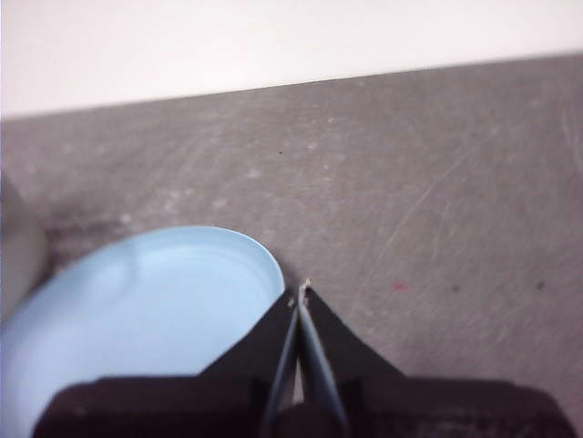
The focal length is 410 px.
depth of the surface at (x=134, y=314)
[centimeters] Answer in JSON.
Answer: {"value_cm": 31}
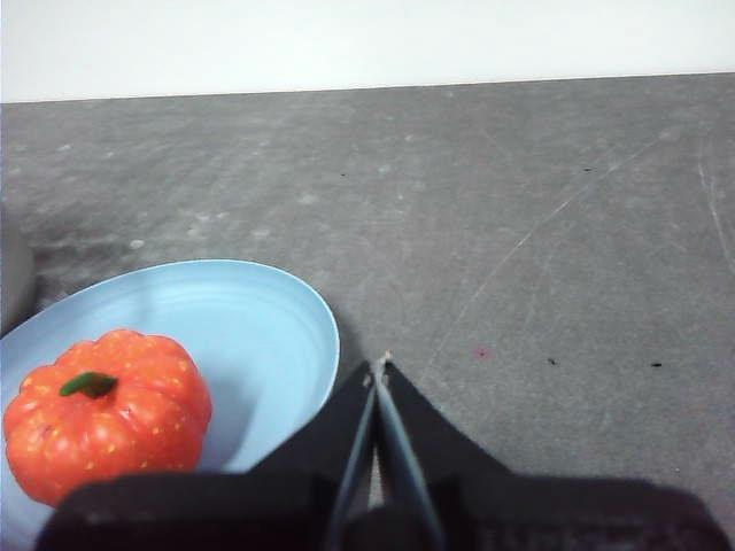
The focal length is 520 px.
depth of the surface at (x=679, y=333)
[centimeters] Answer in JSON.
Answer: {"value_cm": 29}
